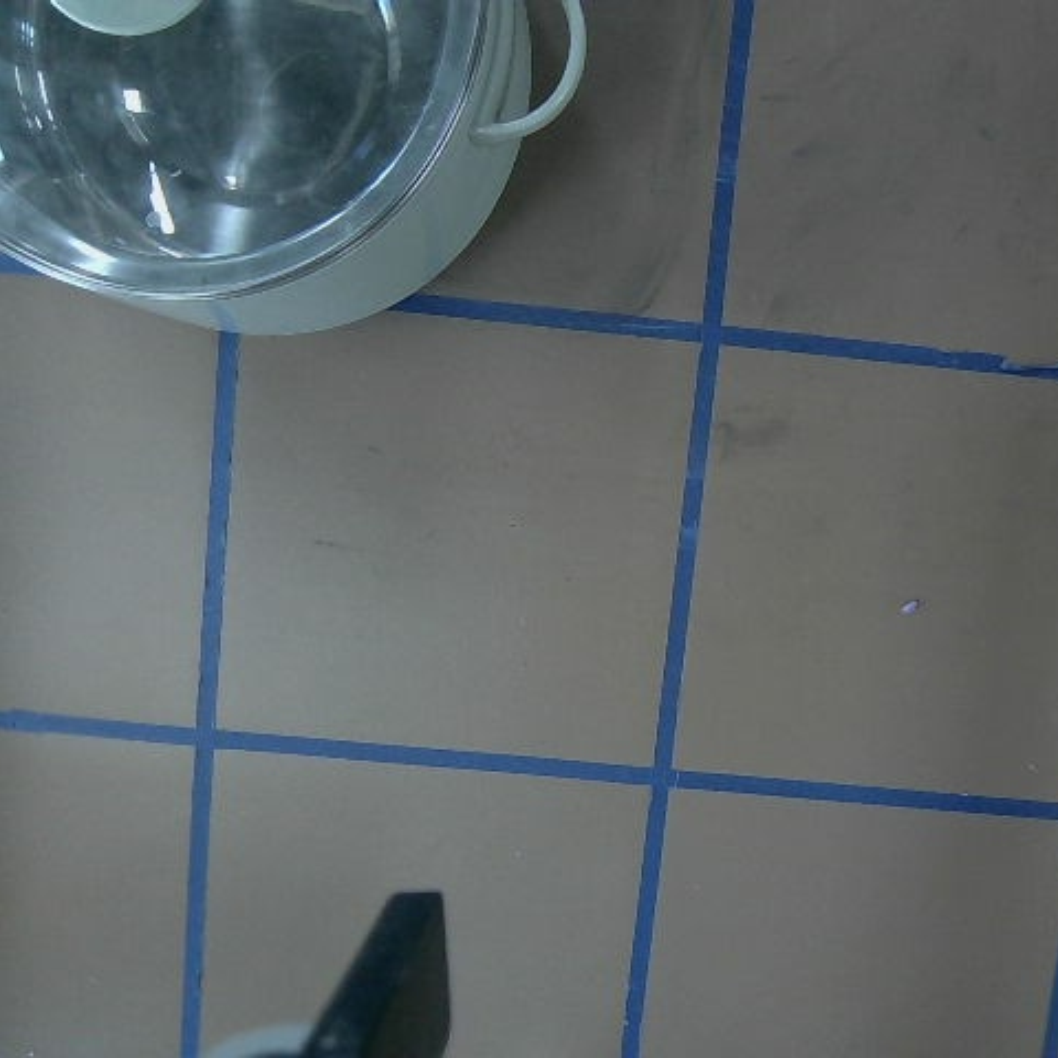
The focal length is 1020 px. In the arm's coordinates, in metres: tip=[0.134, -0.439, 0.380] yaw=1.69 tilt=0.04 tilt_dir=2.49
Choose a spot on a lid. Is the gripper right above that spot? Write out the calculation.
Lid: pixel (170, 148)
Spot straight below the gripper: (680, 591)
Gap right in the picture ≈ -0.228 m
Gap up in the picture ≈ 0.215 m
Picture right, in the arm's axes = (cos(yaw), sin(yaw)) = (cos(1.69), sin(1.69)) = (-0.119, 0.993)
Picture up, in the arm's axes = (-sin(yaw), cos(yaw)) = (-0.993, -0.119)
Move = gap right * picture right + gap up * picture up = -0.228 * (-0.119, 0.993) + 0.215 * (-0.993, -0.119) = (-0.186, -0.252) m
Goal = tip + move = (0.134, -0.439) + (-0.186, -0.252) = (-0.052, -0.691) m
Length of the move = sqrt((-0.186)^2 + (-0.252)^2) = 0.313 m
Lined up (within 0.02 m)? 0.313 >= 0.02, so no
